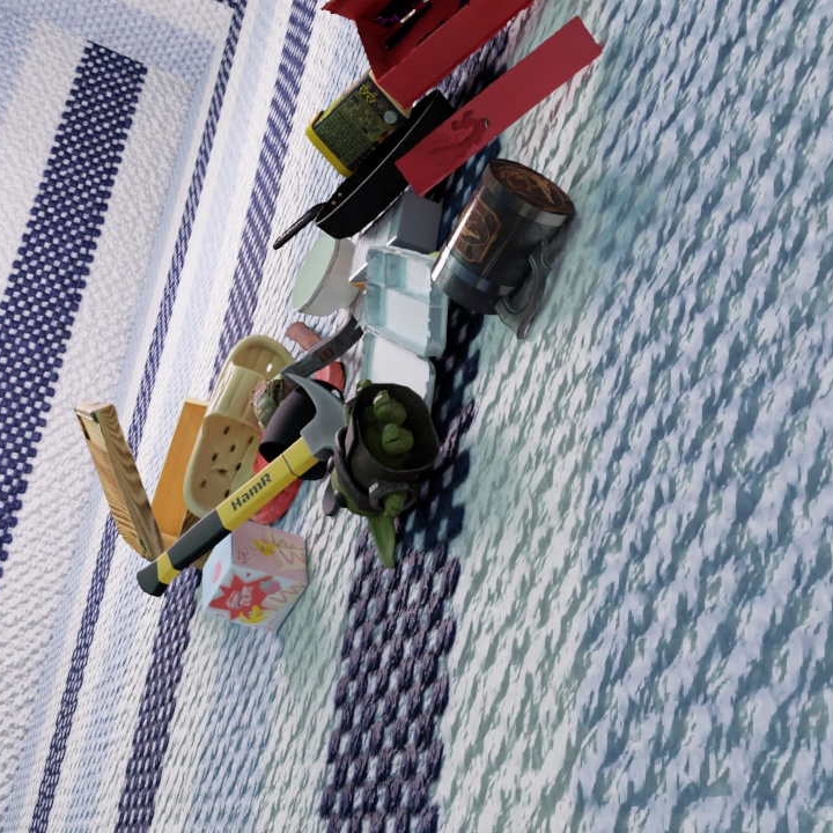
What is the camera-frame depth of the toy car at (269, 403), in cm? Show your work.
Edge pixels: (282, 375), (254, 416)
Physical span across the view ≈ 6.1 cm
Span in pixels = √((282 − 254)² + (416 − 375)²) = 50 px
Focal length ≈ 1060 px
Depth = focal length × physical span / span in pixels = 1060 × 6.1 / 50 = 129.3 cm
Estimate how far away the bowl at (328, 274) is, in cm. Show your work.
Edge pixels: (324, 232), (324, 316)
Physical span across the view ≈ 10.7 cm
Span in pixels = 316 − 232 = 84 px
Depth = focal length × physical span / span in pixels = 1060 × 10.7 / 84 = 135.0 cm
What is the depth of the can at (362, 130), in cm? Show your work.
Edge pixels: (323, 156), (389, 95)
Physical span across the view ≈ 10.4 cm
Span in pixels = √((389 − 323)² + (156 − 95)²) = 90 px
Depth = focal length × physical span / span in pixels = 1060 × 10.4 / 90 = 122.5 cm
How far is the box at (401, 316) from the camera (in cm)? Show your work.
Edge pixels: (415, 251), (387, 382)
Physical span across the view ≈ 13.5 cm
Span in pixels = √((415 − 387)² + (382 − 251)²) = 134 px
Depth = focal length × physical span / span in pixels = 1060 × 13.5 / 134 = 106.8 cm
